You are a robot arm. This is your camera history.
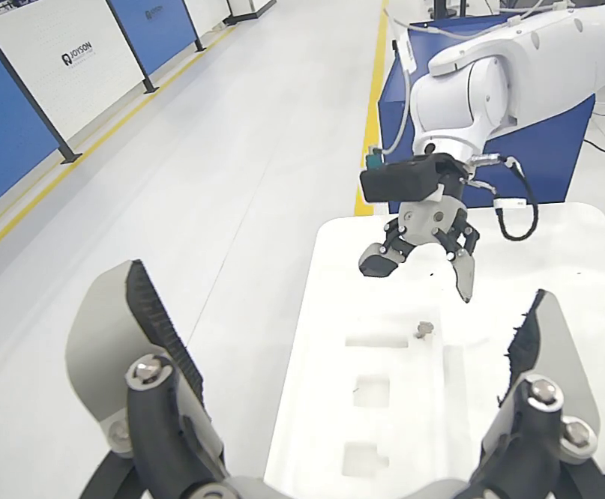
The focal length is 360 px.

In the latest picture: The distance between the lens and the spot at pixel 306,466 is 43.1 cm.
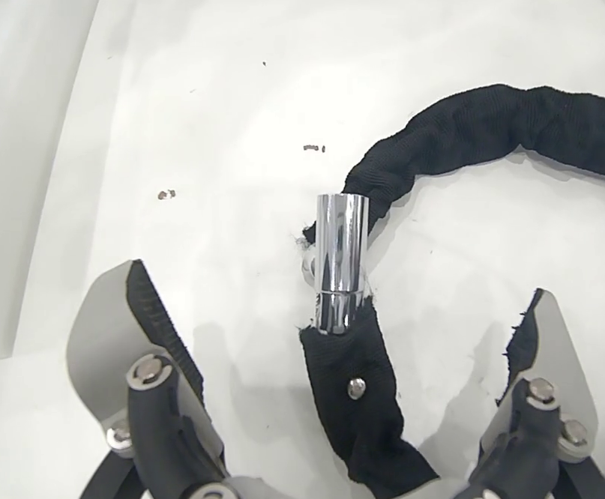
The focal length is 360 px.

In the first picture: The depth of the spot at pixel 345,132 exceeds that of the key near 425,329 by 194.1 cm.
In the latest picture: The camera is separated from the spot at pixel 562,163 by 15.6 cm.
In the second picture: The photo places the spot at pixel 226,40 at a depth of 25.0 cm.
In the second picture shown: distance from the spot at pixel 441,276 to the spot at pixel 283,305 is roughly 7.0 cm
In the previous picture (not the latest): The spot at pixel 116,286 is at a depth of 10.1 cm.
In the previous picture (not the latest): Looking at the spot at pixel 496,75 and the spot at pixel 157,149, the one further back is the spot at pixel 157,149.
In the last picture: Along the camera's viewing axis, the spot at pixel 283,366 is 14.6 cm out.
